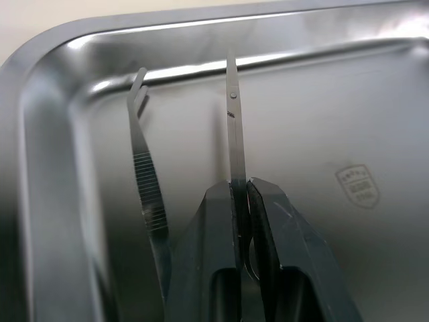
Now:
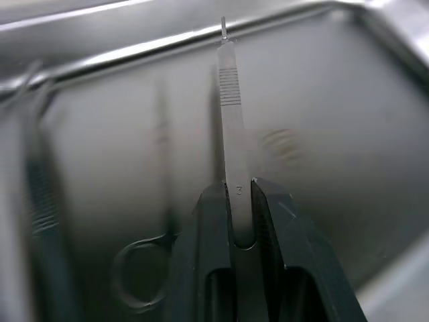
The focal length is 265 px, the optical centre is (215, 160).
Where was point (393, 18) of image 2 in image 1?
out of view
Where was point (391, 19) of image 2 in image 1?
out of view
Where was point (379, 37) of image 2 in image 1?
out of view
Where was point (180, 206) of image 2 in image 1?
hidden
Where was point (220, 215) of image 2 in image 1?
on the gripper
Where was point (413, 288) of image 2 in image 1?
out of view
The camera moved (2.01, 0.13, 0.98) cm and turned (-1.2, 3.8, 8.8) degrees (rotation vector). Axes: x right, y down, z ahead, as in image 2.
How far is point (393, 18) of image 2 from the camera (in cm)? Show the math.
In image 1: out of view, so can't triangulate
Depth ≈ 21.2 cm
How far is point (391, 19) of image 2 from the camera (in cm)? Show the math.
In image 1: out of view, so can't triangulate
Depth ≈ 21.3 cm
